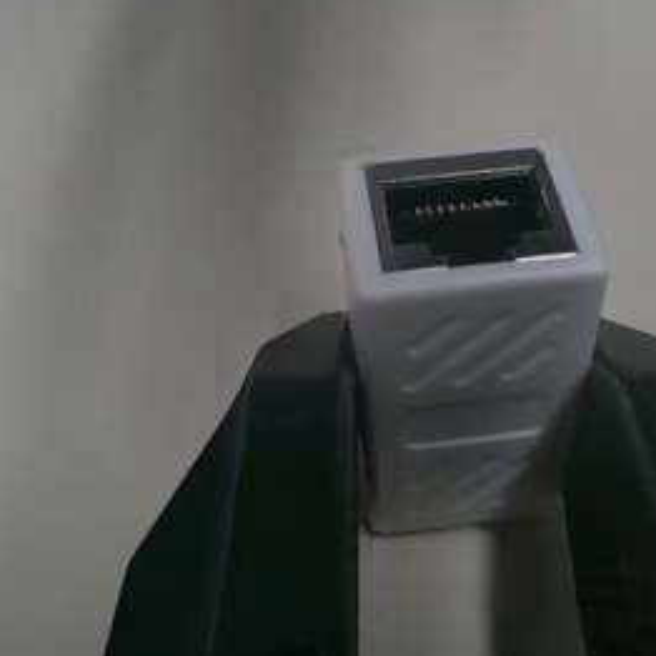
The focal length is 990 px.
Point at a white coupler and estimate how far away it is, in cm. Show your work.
Position in the image: (471, 309)
Edges: (355, 350), (597, 327)
Apparent size = √((597 - 355)² + (350 - 327)²) = 243 px
Physical size ≈ 2.0 cm
Distance = focal length × physical size / apparent size = 990 × 2.0 / 243 = 8.1 cm
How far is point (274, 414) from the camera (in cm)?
7.6
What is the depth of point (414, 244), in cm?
8.2
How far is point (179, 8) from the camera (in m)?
0.15
